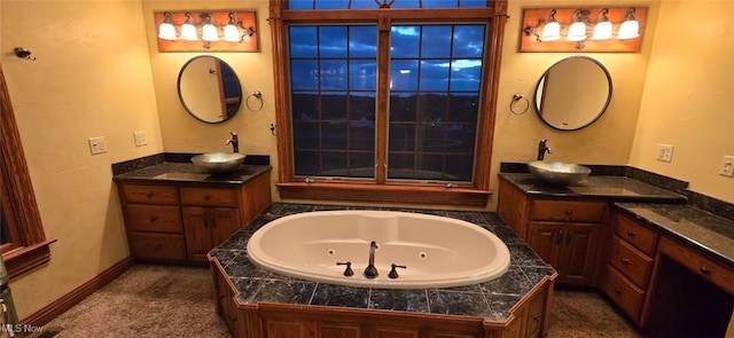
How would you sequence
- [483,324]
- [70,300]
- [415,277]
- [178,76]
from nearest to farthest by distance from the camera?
[483,324] < [415,277] < [70,300] < [178,76]

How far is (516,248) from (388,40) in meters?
1.90

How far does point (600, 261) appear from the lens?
7.34 ft

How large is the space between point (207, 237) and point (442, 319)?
2.04 m

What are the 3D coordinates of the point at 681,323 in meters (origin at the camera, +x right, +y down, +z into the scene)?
(1.94, 0.95, 1.86)

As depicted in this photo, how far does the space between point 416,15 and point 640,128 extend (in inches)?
80.2

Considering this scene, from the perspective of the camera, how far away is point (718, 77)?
1894mm

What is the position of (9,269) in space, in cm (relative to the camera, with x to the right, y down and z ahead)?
(-206, 58, 174)

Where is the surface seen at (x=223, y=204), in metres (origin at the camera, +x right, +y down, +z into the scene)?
(-1.17, 0.29, 2.46)

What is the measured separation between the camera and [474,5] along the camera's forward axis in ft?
8.16

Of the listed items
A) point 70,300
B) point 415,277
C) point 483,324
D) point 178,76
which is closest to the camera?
point 483,324

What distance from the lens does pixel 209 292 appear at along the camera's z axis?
2.31 m

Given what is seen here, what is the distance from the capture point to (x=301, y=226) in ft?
8.24

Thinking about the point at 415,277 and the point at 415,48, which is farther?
the point at 415,48

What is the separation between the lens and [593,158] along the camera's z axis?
2588 millimetres

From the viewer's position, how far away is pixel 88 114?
221 centimetres

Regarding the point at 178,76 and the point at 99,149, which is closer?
the point at 99,149

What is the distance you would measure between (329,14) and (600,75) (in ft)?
7.44

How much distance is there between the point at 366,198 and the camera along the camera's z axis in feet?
9.17

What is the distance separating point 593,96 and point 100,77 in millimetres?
3889

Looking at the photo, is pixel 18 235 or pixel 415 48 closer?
pixel 18 235

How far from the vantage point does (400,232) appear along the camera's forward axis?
2553 mm

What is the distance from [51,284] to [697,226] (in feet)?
13.2
